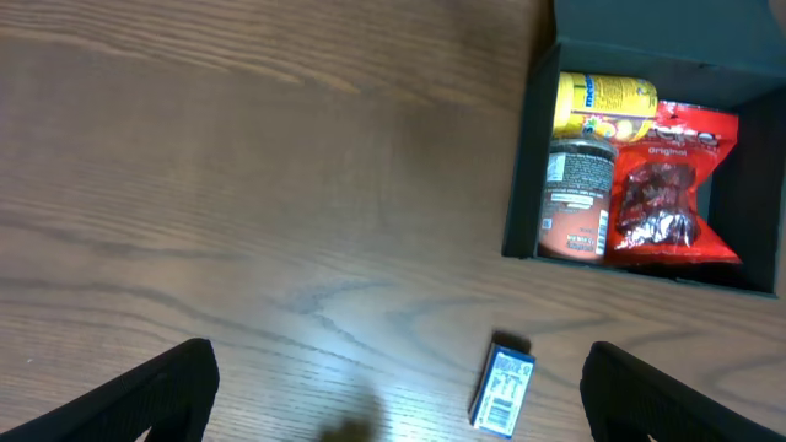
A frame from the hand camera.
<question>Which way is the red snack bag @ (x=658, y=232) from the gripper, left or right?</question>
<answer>Right</answer>
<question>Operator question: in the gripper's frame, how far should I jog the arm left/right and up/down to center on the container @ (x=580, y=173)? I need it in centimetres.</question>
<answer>Right by 15.1 cm; down by 3.6 cm</answer>
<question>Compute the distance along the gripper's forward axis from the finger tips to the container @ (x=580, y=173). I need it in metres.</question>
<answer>0.237 m</answer>
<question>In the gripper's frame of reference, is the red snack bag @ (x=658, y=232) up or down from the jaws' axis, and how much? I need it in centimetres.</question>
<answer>Down by 8.8 cm</answer>
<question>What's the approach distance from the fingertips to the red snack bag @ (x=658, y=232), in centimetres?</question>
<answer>23.4 cm</answer>
